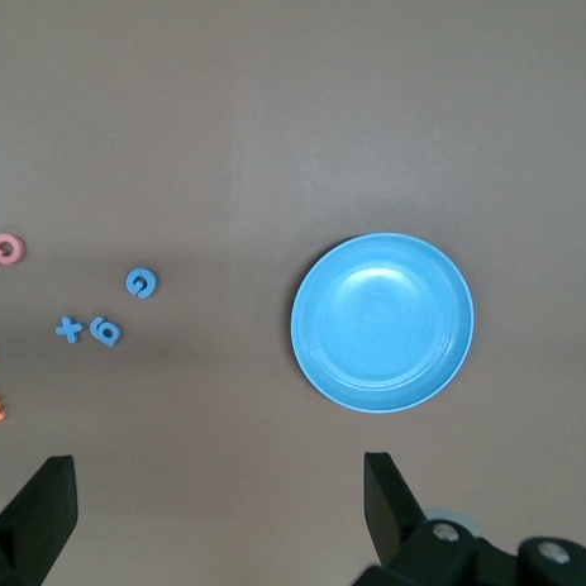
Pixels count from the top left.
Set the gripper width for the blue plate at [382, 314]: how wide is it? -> 0.197 metres
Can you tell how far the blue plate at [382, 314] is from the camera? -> 0.546 metres
